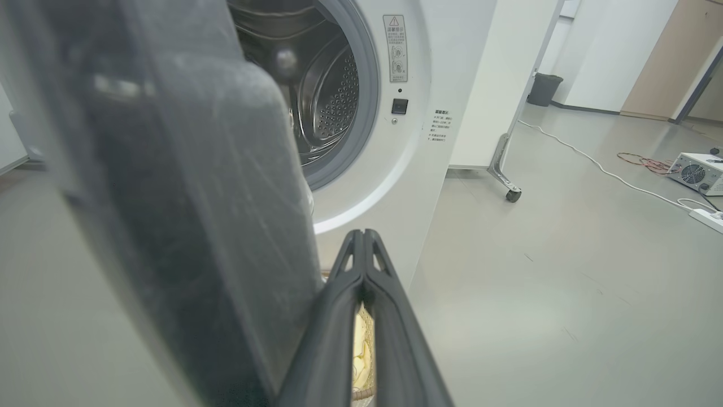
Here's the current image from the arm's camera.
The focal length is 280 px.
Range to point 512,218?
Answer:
1056 mm
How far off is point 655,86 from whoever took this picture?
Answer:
2971 mm
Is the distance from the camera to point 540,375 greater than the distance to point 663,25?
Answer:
no
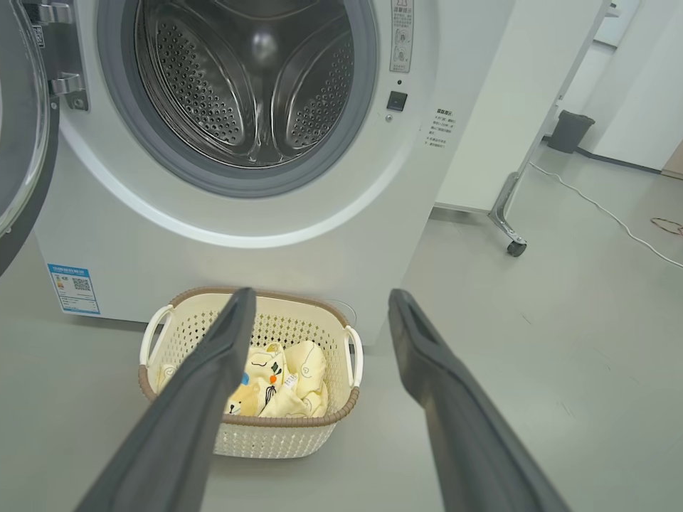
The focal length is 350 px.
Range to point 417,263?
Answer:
1059 mm
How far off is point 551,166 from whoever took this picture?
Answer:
2543 mm
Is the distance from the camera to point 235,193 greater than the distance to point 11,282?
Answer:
no
